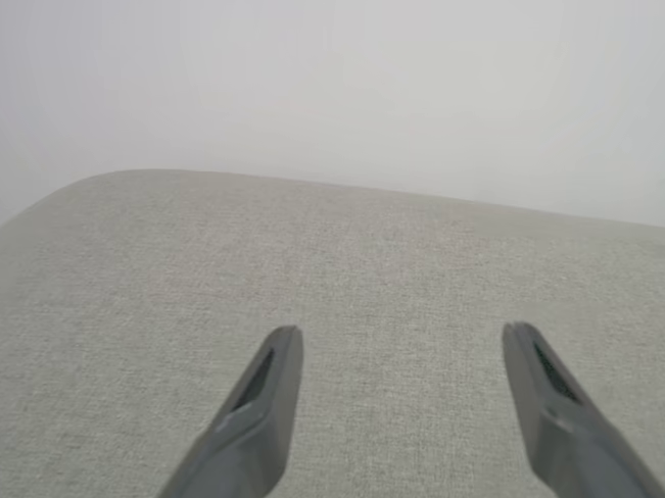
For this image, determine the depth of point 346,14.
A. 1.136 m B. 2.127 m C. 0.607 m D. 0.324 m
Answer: C
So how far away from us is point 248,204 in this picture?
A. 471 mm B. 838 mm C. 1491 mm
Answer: A
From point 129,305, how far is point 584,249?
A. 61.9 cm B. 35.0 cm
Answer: B
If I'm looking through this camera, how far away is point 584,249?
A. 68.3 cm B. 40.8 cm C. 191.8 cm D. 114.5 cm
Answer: B
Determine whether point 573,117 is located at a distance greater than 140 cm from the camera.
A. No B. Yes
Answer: A
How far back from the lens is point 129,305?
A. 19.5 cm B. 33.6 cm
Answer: B
